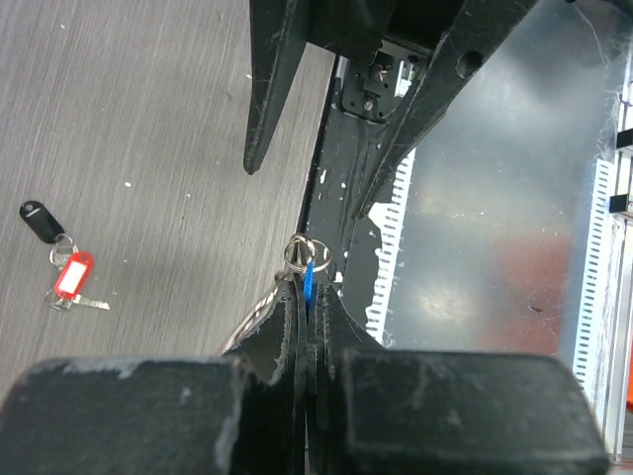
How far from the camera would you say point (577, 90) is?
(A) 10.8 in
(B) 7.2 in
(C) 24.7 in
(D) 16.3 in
C
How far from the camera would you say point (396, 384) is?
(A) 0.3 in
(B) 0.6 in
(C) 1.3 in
C
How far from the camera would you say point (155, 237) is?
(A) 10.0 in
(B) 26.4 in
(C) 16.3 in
C
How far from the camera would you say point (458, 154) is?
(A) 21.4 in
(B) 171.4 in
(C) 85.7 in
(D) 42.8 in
A
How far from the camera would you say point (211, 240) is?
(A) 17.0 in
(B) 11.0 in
A
